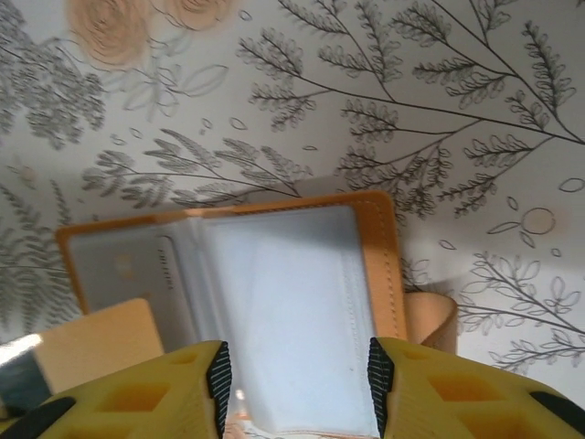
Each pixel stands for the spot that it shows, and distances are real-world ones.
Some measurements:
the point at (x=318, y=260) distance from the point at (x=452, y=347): 6cm
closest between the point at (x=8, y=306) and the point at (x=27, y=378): the point at (x=27, y=378)
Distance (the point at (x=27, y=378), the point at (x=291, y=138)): 12cm
